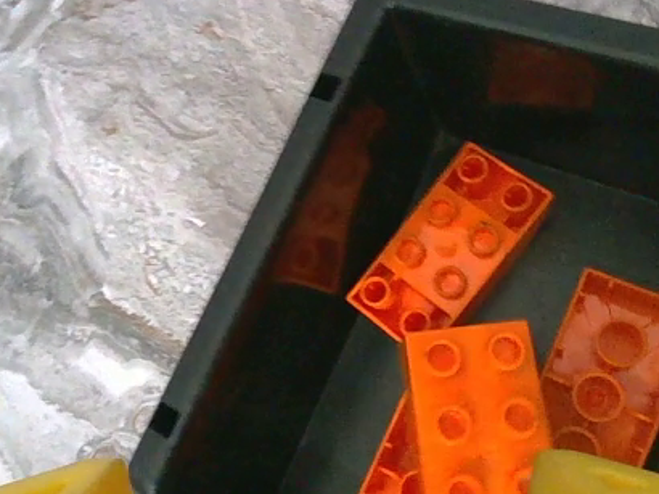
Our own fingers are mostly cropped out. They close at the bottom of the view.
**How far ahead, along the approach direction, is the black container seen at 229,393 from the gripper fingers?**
Roughly 0.057 m.

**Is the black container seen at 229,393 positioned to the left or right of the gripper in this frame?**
Left.

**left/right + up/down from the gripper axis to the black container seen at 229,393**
0.025 m left / 0.028 m down.

